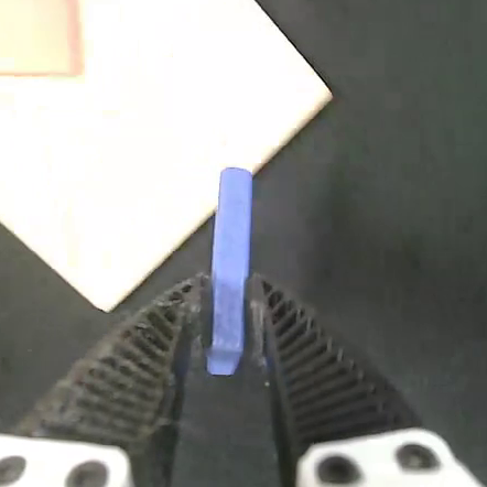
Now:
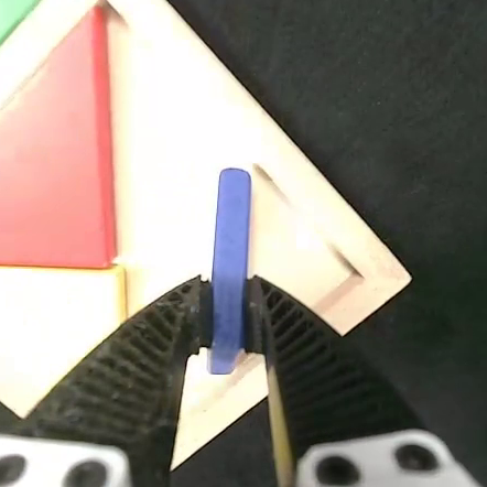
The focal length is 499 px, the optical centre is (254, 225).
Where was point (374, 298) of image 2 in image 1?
[293, 107]
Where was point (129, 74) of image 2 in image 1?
out of view
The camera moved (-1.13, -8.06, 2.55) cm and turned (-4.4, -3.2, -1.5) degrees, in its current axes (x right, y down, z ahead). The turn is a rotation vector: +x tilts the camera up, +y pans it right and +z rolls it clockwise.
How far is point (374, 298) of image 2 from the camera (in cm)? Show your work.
Match in image 1: (293, 107)
Lens distortion: small
With the camera's turn undone = (293, 107) rotated by (4.4, 3.2, 1.5) degrees = (326, 66)
Disparity in y = 66 - 298 = -232 px
Pixels from centre = 66 - 225 = -159 px
Depth = (focal length × move down - pixels from centre × move ahead) / disparity = (499 × (-8.06) - (-159) × 2.55) / (-232) = (-4021.94 - (-405.45)) / (-232) = -3616.49 / (-232) = 15.6 cm
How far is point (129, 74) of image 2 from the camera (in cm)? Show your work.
Match in image 1: out of view, so can't triangulate
Depth ≈ 14.0 cm
